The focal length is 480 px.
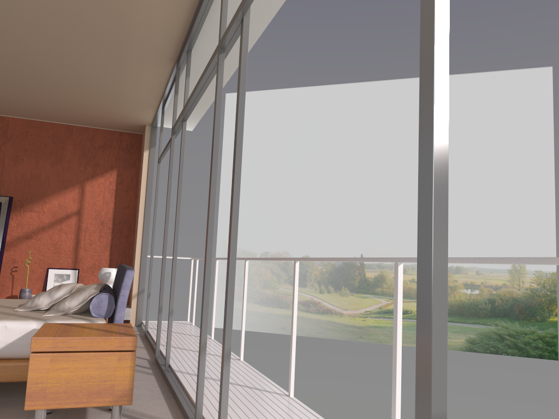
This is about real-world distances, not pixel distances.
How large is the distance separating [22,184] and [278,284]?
17821mm

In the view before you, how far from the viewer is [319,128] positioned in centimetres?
2475

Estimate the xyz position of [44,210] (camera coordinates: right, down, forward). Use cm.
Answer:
(-371, 1, 763)

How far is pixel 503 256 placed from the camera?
833 inches

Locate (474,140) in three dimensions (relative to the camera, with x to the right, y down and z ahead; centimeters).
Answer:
(891, -316, 2216)

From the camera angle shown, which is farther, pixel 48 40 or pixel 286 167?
pixel 286 167

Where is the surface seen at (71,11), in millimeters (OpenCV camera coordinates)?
(-1831, -1745, 4268)

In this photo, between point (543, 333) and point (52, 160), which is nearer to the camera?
point (52, 160)

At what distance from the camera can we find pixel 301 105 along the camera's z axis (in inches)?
993

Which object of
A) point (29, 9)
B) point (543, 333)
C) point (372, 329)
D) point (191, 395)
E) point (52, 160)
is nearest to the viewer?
point (191, 395)

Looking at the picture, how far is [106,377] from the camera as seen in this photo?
277cm

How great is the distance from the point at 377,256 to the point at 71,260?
680 inches

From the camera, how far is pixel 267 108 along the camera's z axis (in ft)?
84.8

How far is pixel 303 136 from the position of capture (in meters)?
25.0

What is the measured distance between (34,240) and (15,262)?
0.42 meters

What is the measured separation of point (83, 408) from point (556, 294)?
21.5 metres

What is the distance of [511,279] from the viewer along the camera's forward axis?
68.7 feet

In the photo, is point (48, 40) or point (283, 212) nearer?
point (48, 40)

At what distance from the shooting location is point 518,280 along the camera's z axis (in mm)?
20845

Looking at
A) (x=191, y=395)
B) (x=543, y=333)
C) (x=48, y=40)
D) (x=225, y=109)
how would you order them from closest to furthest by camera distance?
1. (x=191, y=395)
2. (x=48, y=40)
3. (x=543, y=333)
4. (x=225, y=109)

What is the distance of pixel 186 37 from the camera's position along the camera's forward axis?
4593 millimetres

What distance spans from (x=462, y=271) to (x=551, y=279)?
3.52 m

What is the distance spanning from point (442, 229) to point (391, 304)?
73.8 feet
